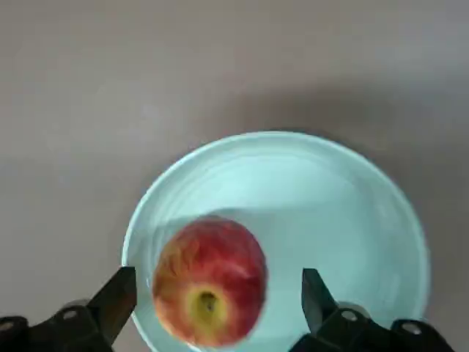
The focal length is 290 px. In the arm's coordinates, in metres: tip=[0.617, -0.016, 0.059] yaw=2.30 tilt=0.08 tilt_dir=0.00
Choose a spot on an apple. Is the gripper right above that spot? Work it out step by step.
Apple: pixel (210, 276)
Spot straight below the gripper: (220, 272)
Error right in the image ≈ -0.004 m
Error up in the image ≈ 0.003 m
Image right, in the arm's axes = (cos(yaw), sin(yaw)) = (cos(2.30), sin(2.30)) = (-0.666, 0.746)
Image up, in the arm's axes = (-sin(yaw), cos(yaw)) = (-0.746, -0.666)
Move = error right × image right + error up × image up = -0.004 × (-0.666, 0.746) + 0.003 × (-0.746, -0.666) = (0.000, -0.005) m
Target = tip + move = (0.617, -0.016) + (0.000, -0.005) = (0.617, -0.021) m
Distance to move = √(0.000² + (-0.005)²) = 0.005 m
Lined up (within 0.02 m)? 0.005 < 0.02, so yes
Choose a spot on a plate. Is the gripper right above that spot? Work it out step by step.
Plate: pixel (321, 209)
Spot straight below the gripper: (220, 272)
Error right in the image ≈ 0.064 m
Error up in the image ≈ 0.022 m
Image right, in the arm's axes = (cos(yaw), sin(yaw)) = (cos(2.30), sin(2.30)) = (-0.666, 0.746)
Image up, in the arm's axes = (-sin(yaw), cos(yaw)) = (-0.746, -0.666)
Move = error right × image right + error up × image up = 0.064 × (-0.666, 0.746) + 0.022 × (-0.746, -0.666) = (-0.059, 0.033) m
Target = tip + move = (0.617, -0.016) + (-0.059, 0.033) = (0.558, 0.017) m
Distance to move = √((-0.059)² + 0.033²) = 0.068 m
Lined up (within 0.02 m)? 0.068 ≥ 0.02, so no
